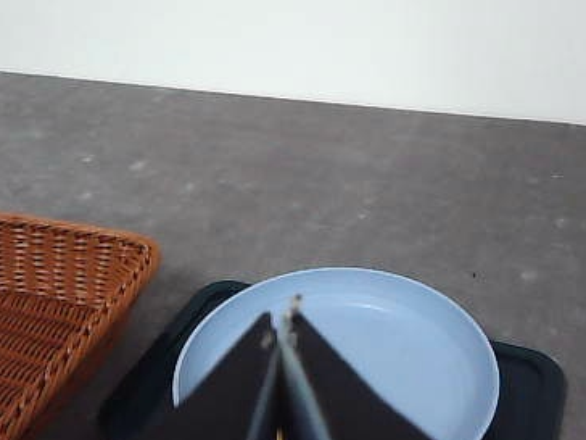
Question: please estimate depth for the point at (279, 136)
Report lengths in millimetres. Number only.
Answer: 785

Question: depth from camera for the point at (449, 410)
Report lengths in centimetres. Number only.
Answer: 44.1

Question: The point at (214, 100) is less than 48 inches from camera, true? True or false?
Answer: True.

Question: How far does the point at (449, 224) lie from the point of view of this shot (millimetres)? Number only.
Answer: 622

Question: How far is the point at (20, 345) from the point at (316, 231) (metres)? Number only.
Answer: 0.254

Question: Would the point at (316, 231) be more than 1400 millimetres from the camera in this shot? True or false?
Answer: False.

